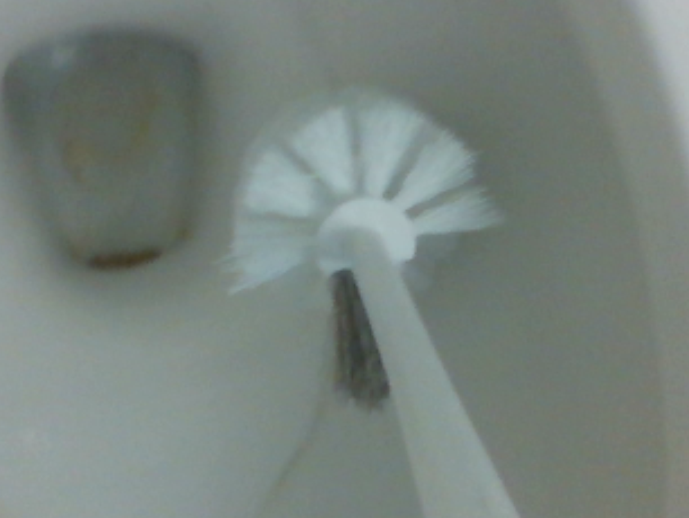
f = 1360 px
### Is the point at (293, 23) nearer than 700 millimetres to the camera or not? True or false?
True

### Would you say the point at (570, 248) sits under 230 millimetres away from the camera? True or false?
False

### Which one is less deep in the scene, the point at (676, 156) or the point at (118, 370)?
Pretty sure it's the point at (676, 156).

### In this image, which is closer: the point at (59, 239) or the point at (503, 82)?
The point at (503, 82).

### Compute the depth of the point at (97, 289) in camera coordinates.
529 millimetres from the camera.

### Please compute the straight-line distance between the point at (503, 82) and the point at (59, 239).
~222 millimetres

